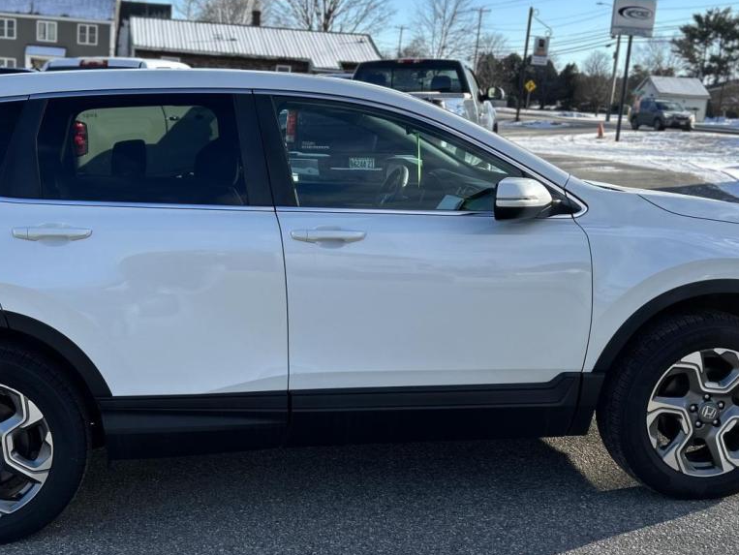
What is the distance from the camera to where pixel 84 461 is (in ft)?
11.4

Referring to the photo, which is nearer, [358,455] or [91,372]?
[91,372]

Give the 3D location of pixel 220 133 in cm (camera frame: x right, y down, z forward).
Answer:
(-59, -56, 366)

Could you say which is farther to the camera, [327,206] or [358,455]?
[358,455]

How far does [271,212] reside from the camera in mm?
3581

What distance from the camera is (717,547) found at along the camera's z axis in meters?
3.69

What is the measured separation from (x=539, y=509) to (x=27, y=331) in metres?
2.19

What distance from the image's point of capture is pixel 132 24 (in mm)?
53906

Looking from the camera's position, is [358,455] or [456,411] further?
[358,455]

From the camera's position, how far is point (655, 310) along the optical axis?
154 inches

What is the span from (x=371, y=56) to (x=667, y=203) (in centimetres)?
5705

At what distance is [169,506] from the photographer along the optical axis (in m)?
3.89

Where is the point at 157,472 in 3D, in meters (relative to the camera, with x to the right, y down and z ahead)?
(-0.98, 0.90, 4.25)

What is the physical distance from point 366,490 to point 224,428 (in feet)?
2.74

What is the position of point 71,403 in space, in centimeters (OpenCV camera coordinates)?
(-111, 47, 342)

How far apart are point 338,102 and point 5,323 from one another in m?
1.55

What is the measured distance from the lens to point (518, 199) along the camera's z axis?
3.64m

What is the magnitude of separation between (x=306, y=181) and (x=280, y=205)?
6.0 inches

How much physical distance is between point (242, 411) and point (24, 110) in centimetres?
142

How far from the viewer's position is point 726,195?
568 inches

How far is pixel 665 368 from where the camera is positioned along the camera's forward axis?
394cm
